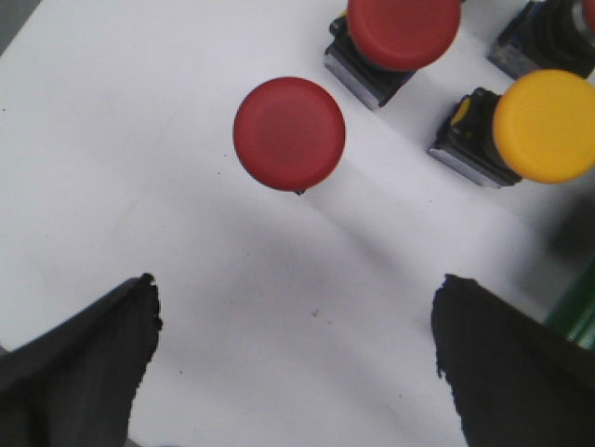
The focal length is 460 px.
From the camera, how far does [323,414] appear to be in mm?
236

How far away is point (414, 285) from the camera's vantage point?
0.235 m

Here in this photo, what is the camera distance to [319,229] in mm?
233

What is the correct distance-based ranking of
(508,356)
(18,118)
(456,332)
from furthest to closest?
(18,118) → (456,332) → (508,356)

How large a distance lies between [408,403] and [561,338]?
0.173 meters

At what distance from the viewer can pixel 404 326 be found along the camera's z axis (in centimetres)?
23.6

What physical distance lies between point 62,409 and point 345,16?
16.8cm

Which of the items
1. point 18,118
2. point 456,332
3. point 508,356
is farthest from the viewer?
point 18,118

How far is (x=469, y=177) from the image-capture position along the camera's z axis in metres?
0.228

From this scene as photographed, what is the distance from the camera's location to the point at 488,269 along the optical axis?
235 millimetres

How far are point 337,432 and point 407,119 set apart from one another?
164 mm

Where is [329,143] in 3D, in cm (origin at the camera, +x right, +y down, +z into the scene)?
(1.1, -2.0, 15.4)

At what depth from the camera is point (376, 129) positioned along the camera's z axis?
0.761ft

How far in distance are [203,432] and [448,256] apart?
6.05 inches

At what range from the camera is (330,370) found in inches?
9.27

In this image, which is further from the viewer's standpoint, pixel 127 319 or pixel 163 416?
pixel 163 416

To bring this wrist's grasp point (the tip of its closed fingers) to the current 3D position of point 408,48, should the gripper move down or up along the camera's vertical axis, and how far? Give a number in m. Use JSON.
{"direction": "up", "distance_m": 0.085}

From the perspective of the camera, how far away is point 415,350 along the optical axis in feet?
0.776

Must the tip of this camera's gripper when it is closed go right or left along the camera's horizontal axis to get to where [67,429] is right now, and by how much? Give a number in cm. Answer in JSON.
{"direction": "left", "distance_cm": 3.6}

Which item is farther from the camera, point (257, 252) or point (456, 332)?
point (257, 252)

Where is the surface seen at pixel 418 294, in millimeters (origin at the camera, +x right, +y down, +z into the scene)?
(62, 46, 236)

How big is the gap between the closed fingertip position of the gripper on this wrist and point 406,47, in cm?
10.1

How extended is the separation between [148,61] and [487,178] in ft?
0.563

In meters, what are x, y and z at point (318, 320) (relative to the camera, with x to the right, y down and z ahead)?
(0.010, 0.059, 0.235)

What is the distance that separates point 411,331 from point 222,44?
0.174m

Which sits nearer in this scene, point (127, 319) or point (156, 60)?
point (127, 319)

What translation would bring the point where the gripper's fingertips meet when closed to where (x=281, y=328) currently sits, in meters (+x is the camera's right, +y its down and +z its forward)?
(-0.008, 0.030, 0.118)
